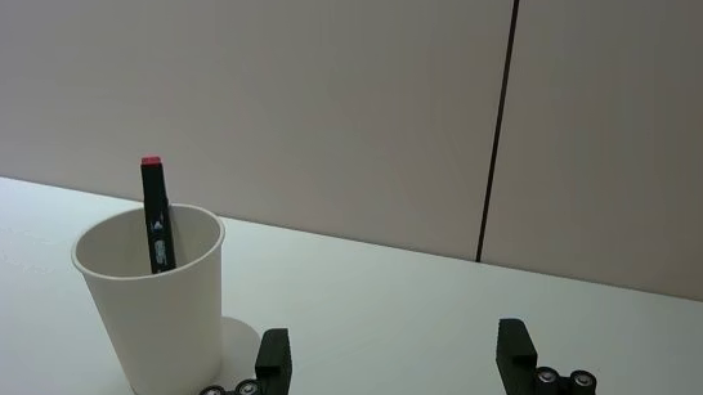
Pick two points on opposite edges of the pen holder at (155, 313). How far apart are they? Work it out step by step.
Real size ≈ 7.4 cm
Edges: (106, 326), (221, 273)
Apparent size = sqrt((221 - 106)^2 + (326 - 273)^2) = 127 px
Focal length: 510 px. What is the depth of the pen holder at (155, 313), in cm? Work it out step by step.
Distance = focal length * real size / apparent size = 510 * 7.4 / 127 = 29.7 cm
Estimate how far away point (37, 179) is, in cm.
61.2
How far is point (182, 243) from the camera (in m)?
0.362
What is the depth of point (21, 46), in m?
0.535
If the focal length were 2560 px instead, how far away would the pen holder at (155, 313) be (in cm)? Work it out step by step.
Distance = focal length * real size / apparent size = 2560 * 7.4 / 127 = 149.2 cm
